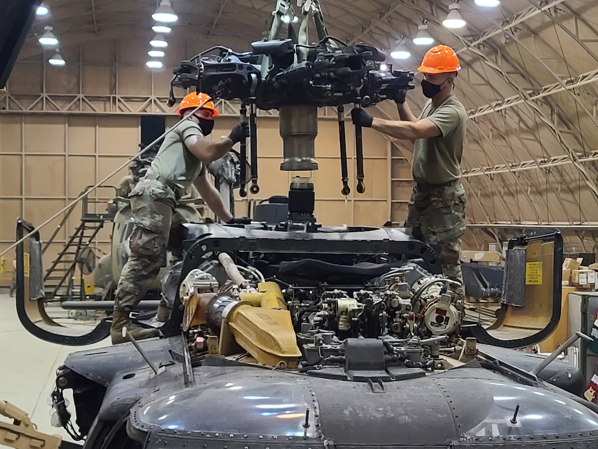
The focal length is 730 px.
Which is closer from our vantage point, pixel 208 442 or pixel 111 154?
pixel 208 442

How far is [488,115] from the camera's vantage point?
20375 mm

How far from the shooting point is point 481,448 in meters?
2.92

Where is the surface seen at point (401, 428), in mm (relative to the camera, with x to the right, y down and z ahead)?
(414, 823, 2945)

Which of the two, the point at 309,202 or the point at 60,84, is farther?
the point at 60,84

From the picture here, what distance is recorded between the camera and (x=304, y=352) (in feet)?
12.4

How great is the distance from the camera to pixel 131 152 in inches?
1013

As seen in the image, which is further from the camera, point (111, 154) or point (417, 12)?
point (111, 154)

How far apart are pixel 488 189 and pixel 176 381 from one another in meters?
20.8

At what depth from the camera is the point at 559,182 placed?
18.8 meters

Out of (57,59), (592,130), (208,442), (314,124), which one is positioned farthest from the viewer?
(57,59)

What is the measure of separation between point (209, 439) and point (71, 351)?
362 inches

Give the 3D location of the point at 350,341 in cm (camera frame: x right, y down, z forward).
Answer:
(26, 58, 361)

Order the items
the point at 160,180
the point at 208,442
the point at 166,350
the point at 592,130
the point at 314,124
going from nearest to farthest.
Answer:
the point at 208,442
the point at 166,350
the point at 314,124
the point at 160,180
the point at 592,130

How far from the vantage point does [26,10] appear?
11.9 feet

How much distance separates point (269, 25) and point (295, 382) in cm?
2069

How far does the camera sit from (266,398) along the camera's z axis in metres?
3.08

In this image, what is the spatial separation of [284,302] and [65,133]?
22.6m

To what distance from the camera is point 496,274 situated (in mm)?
14344

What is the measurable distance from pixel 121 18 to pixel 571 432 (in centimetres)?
2380

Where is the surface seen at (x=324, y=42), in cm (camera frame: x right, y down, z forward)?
(19, -135, 541)

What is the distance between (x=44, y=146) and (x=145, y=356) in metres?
23.2

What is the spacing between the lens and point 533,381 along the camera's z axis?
3684 mm
